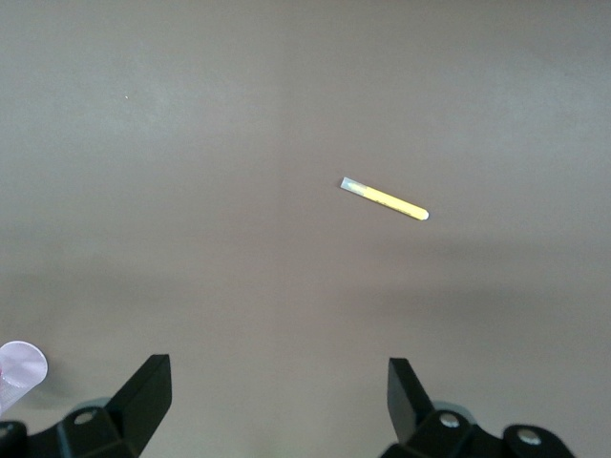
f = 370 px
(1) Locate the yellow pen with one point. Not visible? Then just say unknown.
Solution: (385,198)
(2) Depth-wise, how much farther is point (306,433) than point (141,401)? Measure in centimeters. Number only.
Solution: 48.7
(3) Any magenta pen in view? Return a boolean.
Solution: false
